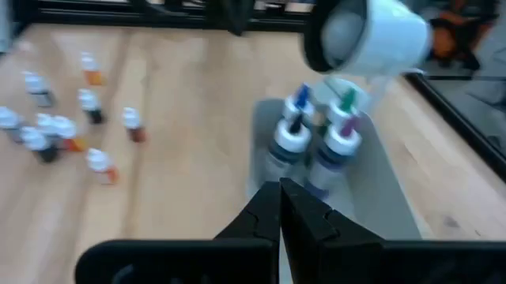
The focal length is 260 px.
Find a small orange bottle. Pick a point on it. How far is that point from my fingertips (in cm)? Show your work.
Where the fingertips would meet: at (279, 186), depth ~ 10.9 cm
Small orange bottle: at (90, 66), depth ~ 37.2 cm
Ahead = object depth - fingertip depth = 37.2 - 10.9 = 26.3 cm
Right of the fingertips ~ -25.2 cm
Down from the fingertips ~ -13.1 cm
Distance = sqrt(ahead**2 + right**2 + down**2) = sqrt(26.3**2 + (-25.2)**2 + (-13.1)**2) = 38.7 cm
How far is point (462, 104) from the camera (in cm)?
205.8
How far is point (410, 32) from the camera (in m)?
0.316
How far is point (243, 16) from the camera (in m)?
0.334
